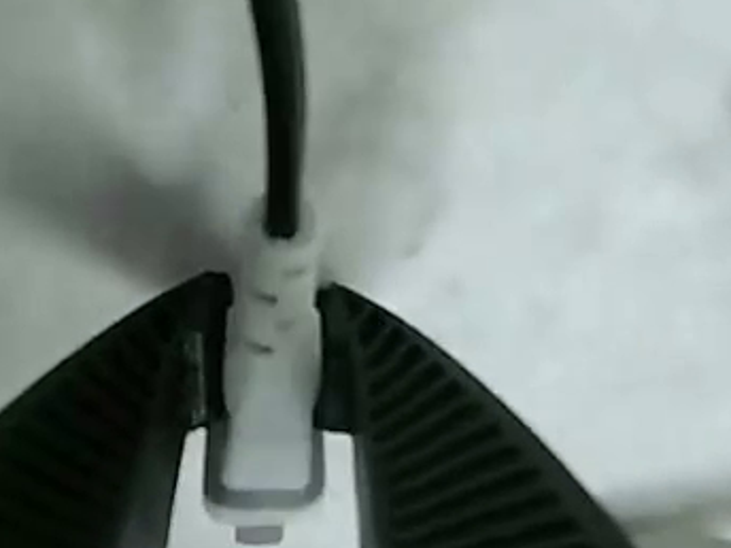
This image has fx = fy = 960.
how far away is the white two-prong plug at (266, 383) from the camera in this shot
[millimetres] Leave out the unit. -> 121
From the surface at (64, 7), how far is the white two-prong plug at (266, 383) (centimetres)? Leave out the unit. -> 5.1
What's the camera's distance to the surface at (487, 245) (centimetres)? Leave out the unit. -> 12.4
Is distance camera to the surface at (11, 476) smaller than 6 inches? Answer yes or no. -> yes
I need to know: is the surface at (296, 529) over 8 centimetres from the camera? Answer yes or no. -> yes
